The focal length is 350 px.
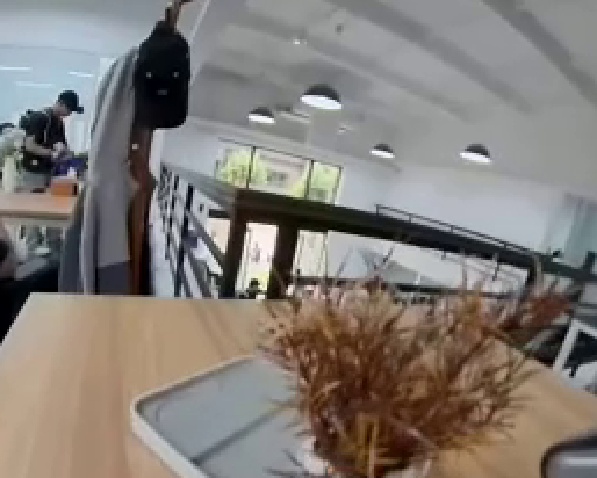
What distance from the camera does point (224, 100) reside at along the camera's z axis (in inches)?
246.04

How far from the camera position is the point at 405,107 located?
6254 millimetres

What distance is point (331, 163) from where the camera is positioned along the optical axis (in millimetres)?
6474

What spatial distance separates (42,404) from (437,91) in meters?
6.80

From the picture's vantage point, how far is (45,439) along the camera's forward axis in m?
0.30

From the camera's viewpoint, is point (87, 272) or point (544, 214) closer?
point (87, 272)

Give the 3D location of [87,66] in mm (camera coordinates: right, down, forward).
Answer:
(-2720, -2334, 4172)

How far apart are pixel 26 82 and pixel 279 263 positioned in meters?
5.10

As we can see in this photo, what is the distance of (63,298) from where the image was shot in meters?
0.65

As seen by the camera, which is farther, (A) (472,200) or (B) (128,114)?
(A) (472,200)

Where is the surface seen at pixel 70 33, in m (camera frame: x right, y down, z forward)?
(-2.876, -2.727, 3.949)

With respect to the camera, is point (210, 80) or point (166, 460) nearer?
point (166, 460)

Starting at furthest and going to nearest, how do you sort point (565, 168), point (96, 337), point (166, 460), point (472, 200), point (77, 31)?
point (472, 200) → point (565, 168) → point (77, 31) → point (96, 337) → point (166, 460)

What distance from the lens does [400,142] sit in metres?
6.71

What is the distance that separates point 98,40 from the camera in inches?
161.20

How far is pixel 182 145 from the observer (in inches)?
246.96

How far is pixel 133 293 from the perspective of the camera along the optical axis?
3.324 feet

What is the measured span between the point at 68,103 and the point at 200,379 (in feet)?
10.95

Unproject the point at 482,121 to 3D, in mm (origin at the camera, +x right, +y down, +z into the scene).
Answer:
(3275, -2251, 5958)

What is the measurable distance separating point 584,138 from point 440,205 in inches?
107.79

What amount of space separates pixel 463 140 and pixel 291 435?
6866 mm

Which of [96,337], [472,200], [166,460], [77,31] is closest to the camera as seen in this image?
[166,460]

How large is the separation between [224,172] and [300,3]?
3.12 meters
